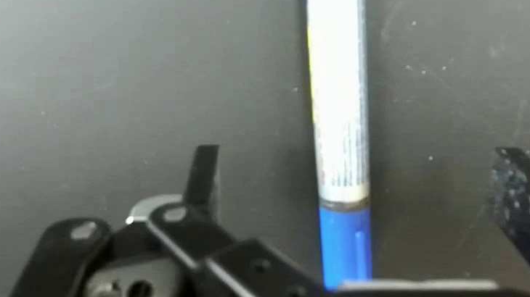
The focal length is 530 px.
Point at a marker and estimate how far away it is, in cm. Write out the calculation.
Pixel: (337, 69)
Opposite edges: (311, 108), (367, 107)
Span in the image = sqrt((367 - 311)**2 + (108 - 107)**2) = 56 px
Real span ~ 1.9 cm
Depth = focal length * real span / span in the image = 530 * 1.9 / 56 = 18.0 cm
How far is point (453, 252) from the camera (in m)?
0.204
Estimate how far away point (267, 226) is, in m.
0.204
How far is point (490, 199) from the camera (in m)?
0.165
